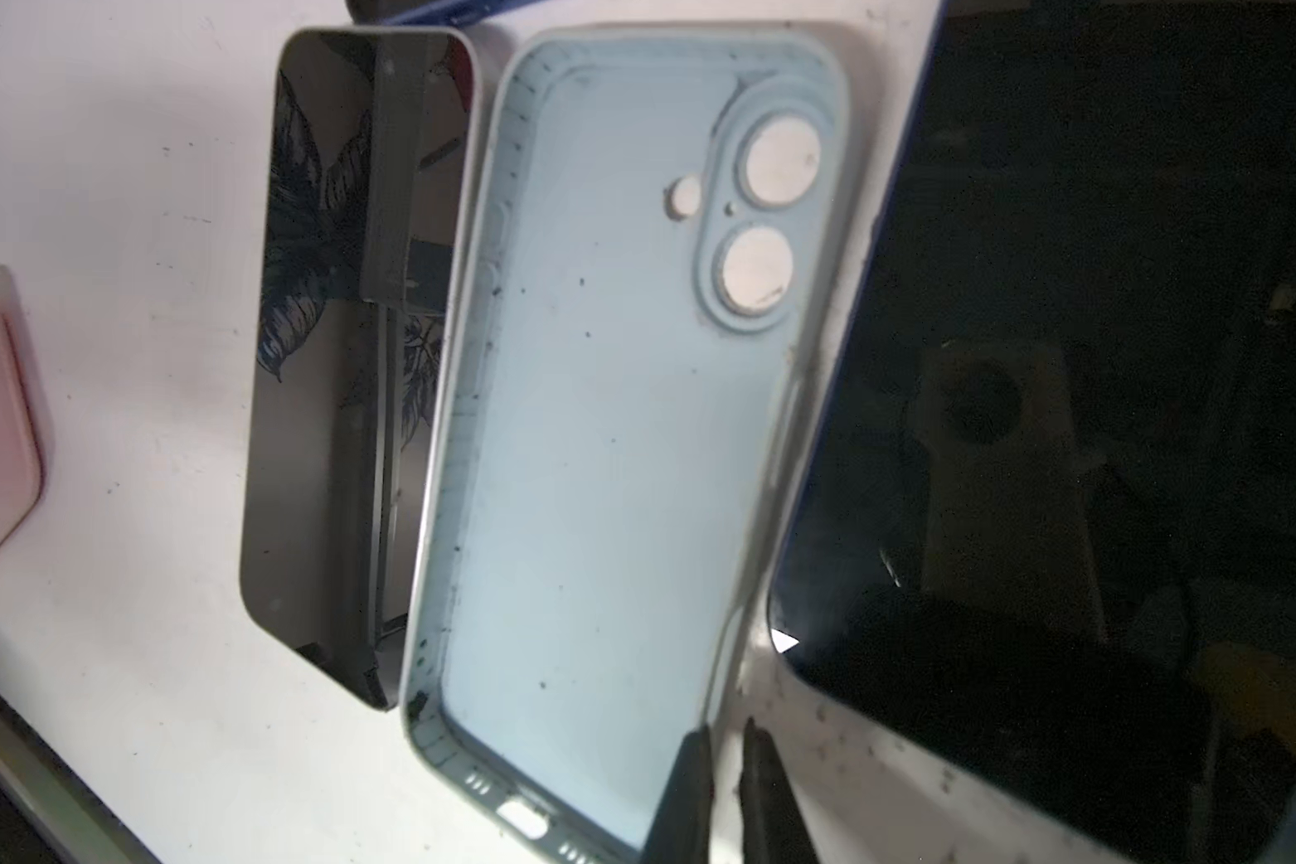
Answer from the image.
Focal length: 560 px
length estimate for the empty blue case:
15.8 centimetres
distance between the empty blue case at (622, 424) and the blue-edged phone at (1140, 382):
8.4 centimetres
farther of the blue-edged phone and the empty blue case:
the empty blue case
